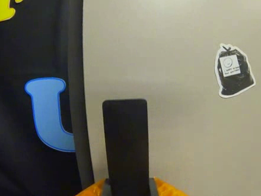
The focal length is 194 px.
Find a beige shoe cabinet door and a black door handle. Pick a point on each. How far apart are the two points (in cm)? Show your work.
Beige shoe cabinet door: pixel (210, 55), depth ≈ 15.4 cm
Black door handle: pixel (126, 161), depth ≈ 13.2 cm
Difference in the image plane ≈ 11.8 cm
Depth difference = 15.4 - 13.2 = 2.2 cm
Distance = sqrt(difference in the image plane^2 + depth difference^2) = sqrt(11.8^2 + 2.2^2) = 12.0 cm
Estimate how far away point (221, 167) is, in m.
0.166
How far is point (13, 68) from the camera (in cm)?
58.1
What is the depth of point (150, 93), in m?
0.156
